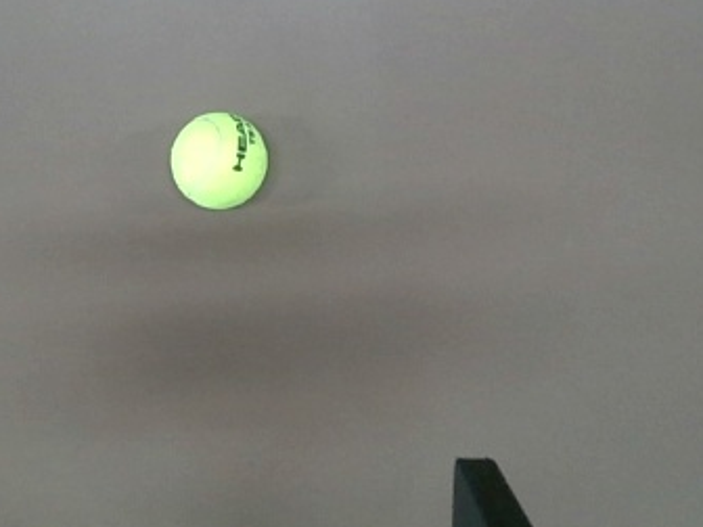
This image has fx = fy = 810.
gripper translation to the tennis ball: Left by 24 millimeters; up by 35 millimeters; forward by 373 millimeters
